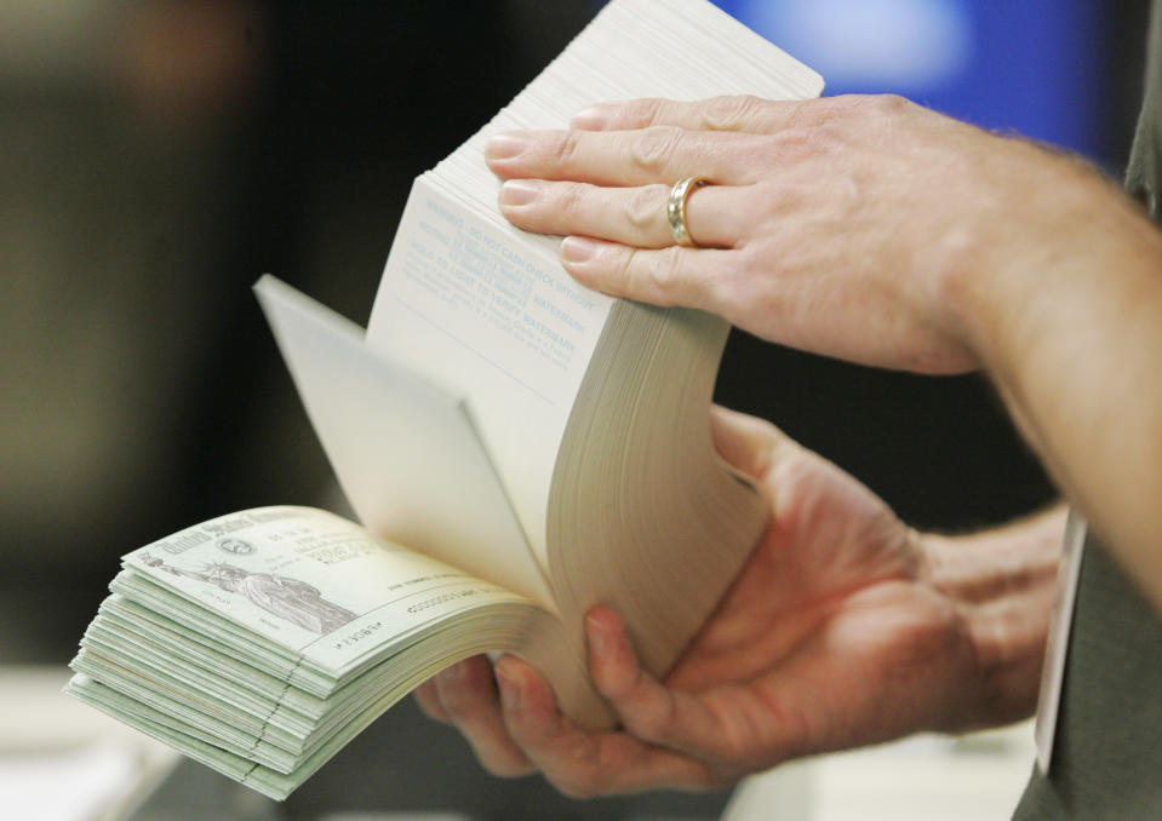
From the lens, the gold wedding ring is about 17.9 in away.
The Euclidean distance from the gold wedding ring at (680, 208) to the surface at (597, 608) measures 5.5 in.
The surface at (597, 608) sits 20.9 in from the camera.
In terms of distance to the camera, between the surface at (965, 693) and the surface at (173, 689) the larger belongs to the surface at (965, 693).
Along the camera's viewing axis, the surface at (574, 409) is 18.2 in out.
